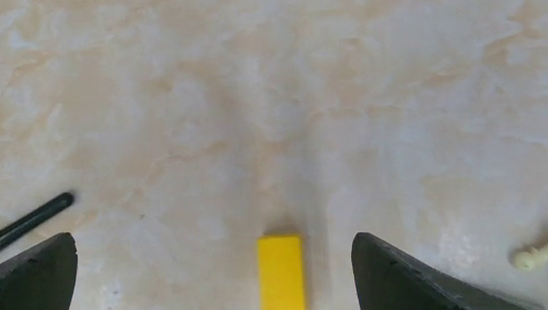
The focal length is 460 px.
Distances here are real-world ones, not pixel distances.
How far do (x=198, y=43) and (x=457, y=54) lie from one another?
0.159 meters

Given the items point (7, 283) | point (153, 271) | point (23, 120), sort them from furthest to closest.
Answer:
point (23, 120) > point (153, 271) > point (7, 283)

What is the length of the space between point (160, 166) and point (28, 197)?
0.337ft

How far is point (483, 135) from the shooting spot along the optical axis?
0.913 feet

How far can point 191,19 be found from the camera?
308 millimetres

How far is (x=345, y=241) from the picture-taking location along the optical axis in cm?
28.2

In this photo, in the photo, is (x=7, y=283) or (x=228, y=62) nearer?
(x=7, y=283)

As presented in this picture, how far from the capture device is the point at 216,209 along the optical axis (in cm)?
29.4

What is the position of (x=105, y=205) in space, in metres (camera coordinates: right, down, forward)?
(-0.115, 0.034, 0.303)

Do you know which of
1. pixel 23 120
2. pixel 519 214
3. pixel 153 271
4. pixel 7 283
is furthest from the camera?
pixel 23 120

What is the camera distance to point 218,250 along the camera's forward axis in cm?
29.1

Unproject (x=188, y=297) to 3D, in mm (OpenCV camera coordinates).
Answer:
(-55, 93, 290)

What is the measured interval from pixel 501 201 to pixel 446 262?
46mm

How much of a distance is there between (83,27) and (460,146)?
10.24 inches

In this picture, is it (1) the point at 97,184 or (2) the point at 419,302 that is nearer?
(2) the point at 419,302

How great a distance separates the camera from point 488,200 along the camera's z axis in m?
0.274

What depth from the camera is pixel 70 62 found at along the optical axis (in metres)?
0.317

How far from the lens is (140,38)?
1.022ft

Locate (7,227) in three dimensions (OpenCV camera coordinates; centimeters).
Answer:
(-18.6, 5.0, 30.2)

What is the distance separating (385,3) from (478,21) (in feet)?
0.176

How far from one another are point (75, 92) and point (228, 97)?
0.366 ft

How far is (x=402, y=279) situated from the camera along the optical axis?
0.364 ft
